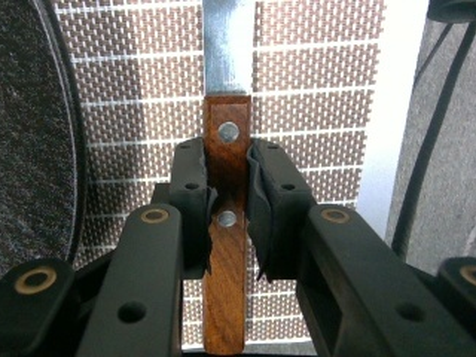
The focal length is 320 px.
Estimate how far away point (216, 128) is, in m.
0.087
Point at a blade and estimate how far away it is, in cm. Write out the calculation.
Pixel: (222, 69)
Edges: (204, 47), (252, 47)
Apparent span = 252 - 204 = 48 px
Real span ≈ 1.3 cm
Distance from the camera = focal length × real span / apparent span = 320 × 1.3 / 48 = 8.7 cm
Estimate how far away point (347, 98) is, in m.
0.098
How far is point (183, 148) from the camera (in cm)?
9.2
